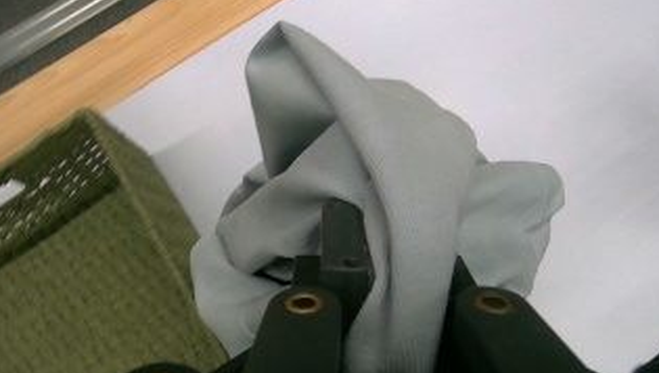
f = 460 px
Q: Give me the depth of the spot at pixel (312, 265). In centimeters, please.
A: The camera is 8.9 centimeters from the spot at pixel (312, 265).
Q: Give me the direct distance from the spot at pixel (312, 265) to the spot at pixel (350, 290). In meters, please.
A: Roughly 0.011 meters in a straight line.
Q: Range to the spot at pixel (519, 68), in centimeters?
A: The spot at pixel (519, 68) sits about 47.1 centimeters away.
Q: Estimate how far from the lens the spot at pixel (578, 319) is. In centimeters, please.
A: I'd say 41.0 centimeters.
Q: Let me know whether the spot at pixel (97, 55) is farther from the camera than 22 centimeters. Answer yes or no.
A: Yes.
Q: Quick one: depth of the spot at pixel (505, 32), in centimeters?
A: Around 48.1 centimeters.
